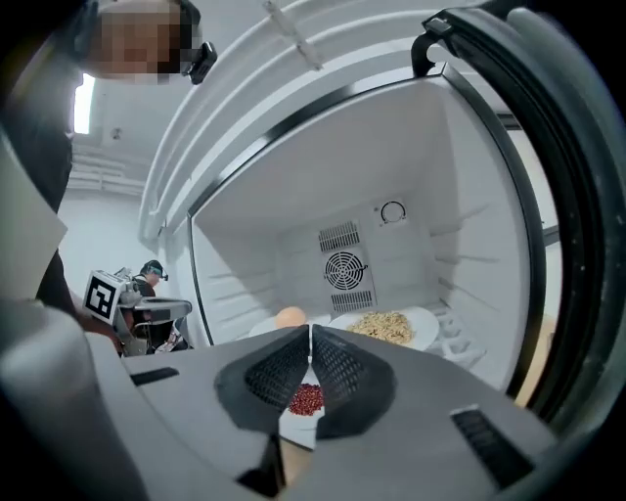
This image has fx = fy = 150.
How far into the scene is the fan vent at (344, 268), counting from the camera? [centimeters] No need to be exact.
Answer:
31 cm.
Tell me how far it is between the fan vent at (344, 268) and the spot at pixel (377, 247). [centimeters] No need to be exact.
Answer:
8 cm.
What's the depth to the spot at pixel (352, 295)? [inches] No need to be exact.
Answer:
12 in.
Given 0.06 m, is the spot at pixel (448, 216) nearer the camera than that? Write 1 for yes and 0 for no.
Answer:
0
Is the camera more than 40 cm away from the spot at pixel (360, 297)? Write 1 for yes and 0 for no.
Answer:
0
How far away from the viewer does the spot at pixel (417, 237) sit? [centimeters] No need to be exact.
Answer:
24 cm.
